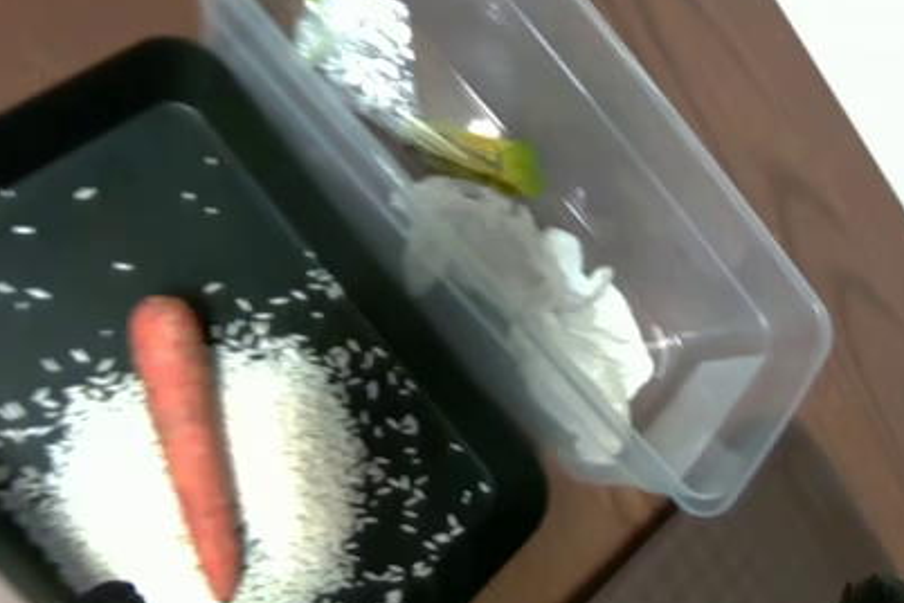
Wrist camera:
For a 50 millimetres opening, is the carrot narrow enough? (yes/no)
Yes
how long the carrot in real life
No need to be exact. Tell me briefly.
At full length, the carrot measures close to 126 millimetres.
